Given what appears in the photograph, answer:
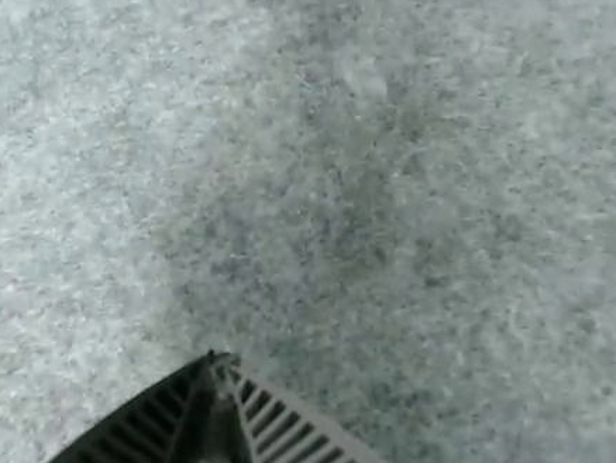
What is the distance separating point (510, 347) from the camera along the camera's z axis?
0.139 meters

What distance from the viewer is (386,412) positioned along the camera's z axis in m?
0.136

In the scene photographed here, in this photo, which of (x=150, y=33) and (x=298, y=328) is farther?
(x=150, y=33)

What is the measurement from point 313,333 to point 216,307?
2.3cm

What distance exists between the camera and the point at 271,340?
5.55 inches

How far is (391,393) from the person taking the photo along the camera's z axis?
5.40 inches

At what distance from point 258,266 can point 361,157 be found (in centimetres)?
3.5

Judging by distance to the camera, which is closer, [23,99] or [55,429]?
[55,429]

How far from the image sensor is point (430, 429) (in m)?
0.135

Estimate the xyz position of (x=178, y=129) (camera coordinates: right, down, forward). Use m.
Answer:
(-0.032, -0.025, 0.157)

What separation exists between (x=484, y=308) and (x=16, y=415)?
0.106m

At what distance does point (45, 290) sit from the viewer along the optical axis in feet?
0.481

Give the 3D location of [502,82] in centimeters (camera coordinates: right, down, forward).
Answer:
(4.5, -3.4, 15.6)

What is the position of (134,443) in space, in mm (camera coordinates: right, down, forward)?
(-28, 34, 98)

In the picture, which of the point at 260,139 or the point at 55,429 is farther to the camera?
the point at 260,139

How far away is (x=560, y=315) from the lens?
14.0 cm

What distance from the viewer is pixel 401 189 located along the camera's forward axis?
0.150m

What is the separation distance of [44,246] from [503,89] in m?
0.115

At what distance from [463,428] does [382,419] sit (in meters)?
0.017

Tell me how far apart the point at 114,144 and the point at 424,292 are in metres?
0.083

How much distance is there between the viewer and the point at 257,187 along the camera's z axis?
0.497ft
